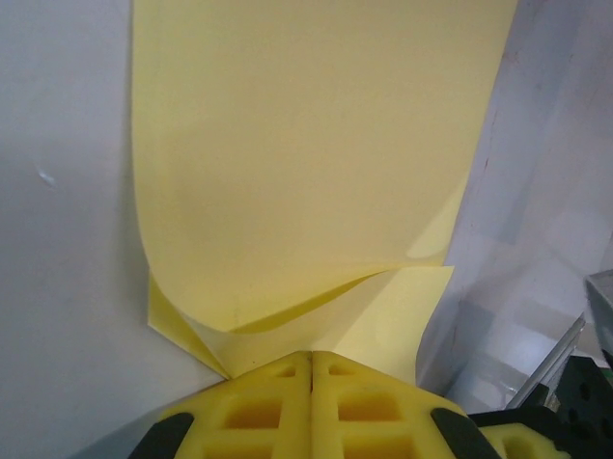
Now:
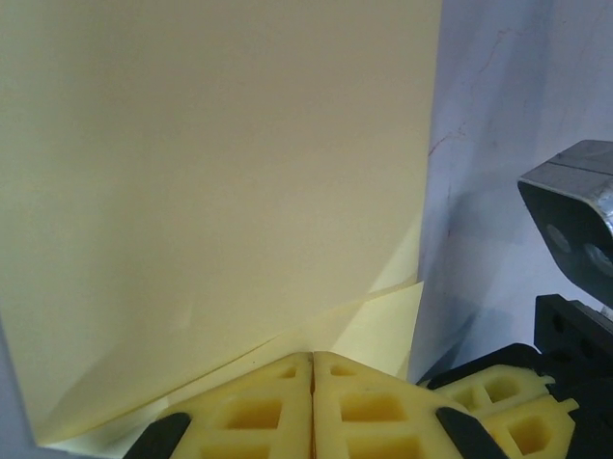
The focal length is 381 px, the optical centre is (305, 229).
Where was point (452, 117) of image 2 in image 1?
[512, 32]
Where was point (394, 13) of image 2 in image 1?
out of view
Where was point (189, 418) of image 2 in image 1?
on the gripper
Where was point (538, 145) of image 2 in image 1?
[570, 107]
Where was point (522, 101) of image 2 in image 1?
[568, 51]
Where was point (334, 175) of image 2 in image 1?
[408, 35]
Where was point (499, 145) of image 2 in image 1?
[541, 88]
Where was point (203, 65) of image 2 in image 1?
out of view
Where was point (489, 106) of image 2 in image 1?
[543, 40]
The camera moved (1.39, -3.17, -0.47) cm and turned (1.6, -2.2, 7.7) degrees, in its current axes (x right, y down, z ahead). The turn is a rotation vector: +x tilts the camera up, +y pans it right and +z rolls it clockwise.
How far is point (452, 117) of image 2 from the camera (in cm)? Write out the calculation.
Same point in image 1: (512, 32)
Lens distortion: small
Corrected for the turn = (512, 32) rotated by (-1.6, 2.2, -7.7) degrees = (500, 15)
Parallax in y = 15 - 117 = -102 px
Pixels from centre = 15 - 229 = -214 px
Depth = (focal length · move down - pixels from centre · move ahead) / parallax = (381 · (-3.17) - (-214) · (-0.47)) / (-102) = (-1207.77 - 100.58) / (-102) = -1308.35 / (-102) = 12.8 cm
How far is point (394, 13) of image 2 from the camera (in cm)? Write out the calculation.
Same point in image 1: out of view, so can't triangulate
Depth by eye ≈ 9.6 cm
